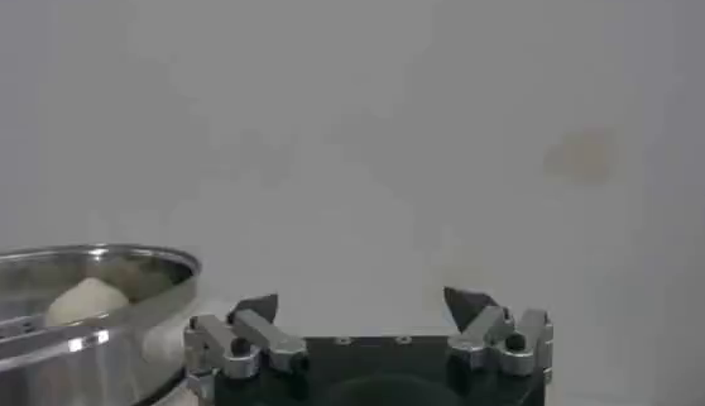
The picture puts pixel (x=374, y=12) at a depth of 55 cm.
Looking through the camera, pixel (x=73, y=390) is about 24 cm away.
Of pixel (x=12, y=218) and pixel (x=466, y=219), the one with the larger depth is pixel (x=12, y=218).
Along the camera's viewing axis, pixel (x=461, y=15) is 53 cm out.
